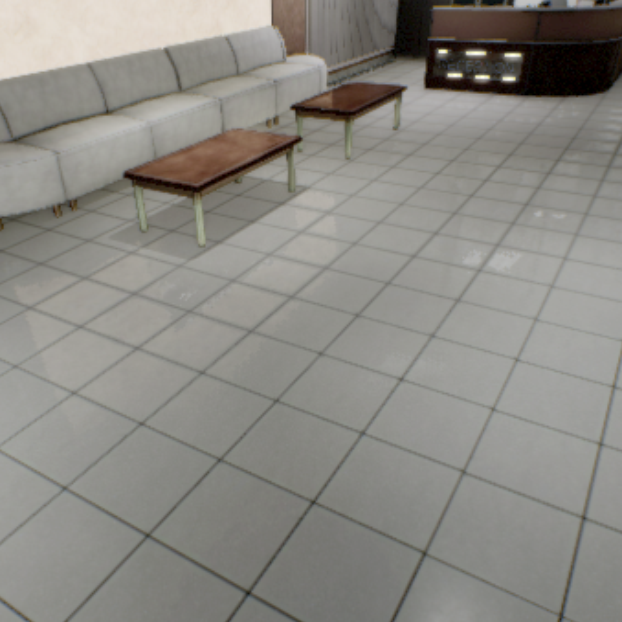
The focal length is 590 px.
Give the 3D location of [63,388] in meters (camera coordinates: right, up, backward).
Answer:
(-1.39, -0.43, -3.18)

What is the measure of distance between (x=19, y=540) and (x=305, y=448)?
1.30 metres

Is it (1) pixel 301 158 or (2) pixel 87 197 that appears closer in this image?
(2) pixel 87 197

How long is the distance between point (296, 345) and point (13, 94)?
12.8ft

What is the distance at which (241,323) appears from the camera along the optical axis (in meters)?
3.77

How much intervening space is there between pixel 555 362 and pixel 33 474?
9.26 feet

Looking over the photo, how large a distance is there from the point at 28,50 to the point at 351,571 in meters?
5.65

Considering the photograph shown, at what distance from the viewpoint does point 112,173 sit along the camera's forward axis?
18.7ft

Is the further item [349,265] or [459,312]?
[349,265]

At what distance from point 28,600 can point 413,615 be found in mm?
1419

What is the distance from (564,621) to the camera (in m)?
2.09

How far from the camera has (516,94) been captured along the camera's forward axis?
9.43 m

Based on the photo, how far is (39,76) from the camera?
559cm

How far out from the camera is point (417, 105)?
910 cm

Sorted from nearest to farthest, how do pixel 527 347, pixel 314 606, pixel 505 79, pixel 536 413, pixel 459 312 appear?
pixel 314 606 → pixel 536 413 → pixel 527 347 → pixel 459 312 → pixel 505 79

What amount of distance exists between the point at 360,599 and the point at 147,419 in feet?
4.63

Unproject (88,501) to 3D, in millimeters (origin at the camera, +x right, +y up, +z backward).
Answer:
(-983, -842, -2501)

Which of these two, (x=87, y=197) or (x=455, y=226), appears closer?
(x=455, y=226)

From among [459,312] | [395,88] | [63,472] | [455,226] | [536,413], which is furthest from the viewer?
[395,88]

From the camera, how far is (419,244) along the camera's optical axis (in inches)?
189

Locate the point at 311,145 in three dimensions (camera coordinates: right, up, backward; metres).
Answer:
(-0.03, 2.02, -7.30)

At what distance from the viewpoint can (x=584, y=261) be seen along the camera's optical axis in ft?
14.9

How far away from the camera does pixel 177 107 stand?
254 inches
